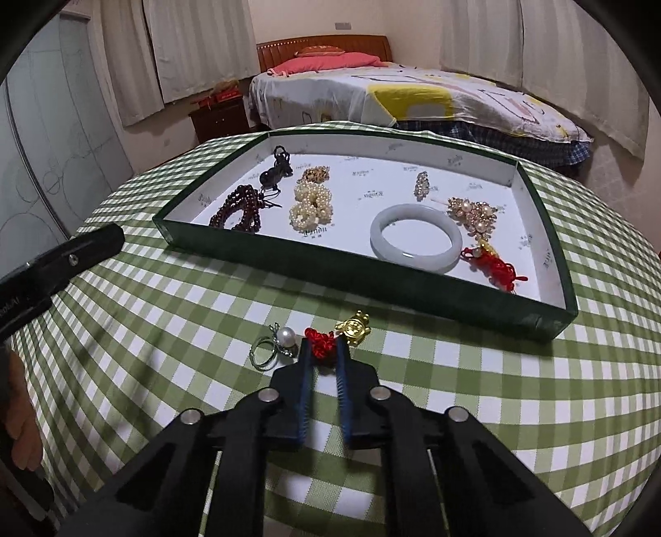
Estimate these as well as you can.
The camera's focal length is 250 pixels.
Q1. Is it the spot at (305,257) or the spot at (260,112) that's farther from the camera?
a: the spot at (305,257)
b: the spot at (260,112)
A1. b

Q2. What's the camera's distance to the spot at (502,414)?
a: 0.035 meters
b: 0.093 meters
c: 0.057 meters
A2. b

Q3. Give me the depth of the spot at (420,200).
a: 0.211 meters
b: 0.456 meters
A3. a

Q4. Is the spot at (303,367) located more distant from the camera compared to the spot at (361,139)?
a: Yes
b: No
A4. b

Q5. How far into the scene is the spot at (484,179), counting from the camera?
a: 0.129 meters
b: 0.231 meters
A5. b

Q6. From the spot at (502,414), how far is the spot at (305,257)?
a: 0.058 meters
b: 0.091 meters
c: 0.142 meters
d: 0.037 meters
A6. c

